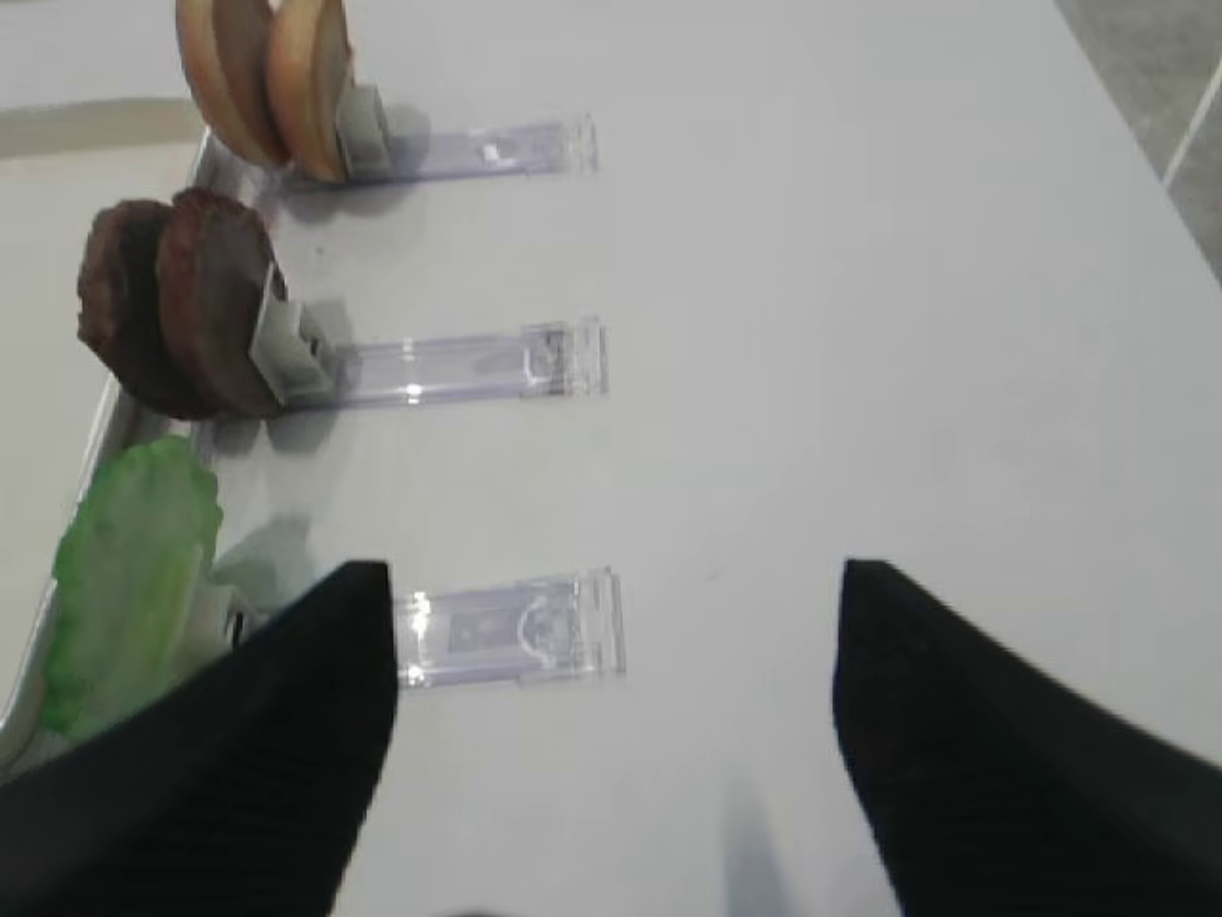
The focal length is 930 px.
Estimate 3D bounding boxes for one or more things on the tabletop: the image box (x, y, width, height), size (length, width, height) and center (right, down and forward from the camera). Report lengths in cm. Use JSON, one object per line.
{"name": "clear plastic holder", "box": [250, 266, 359, 145], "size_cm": [13.9, 3.7, 4.2], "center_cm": [-7.3, -5.1, 39.3]}

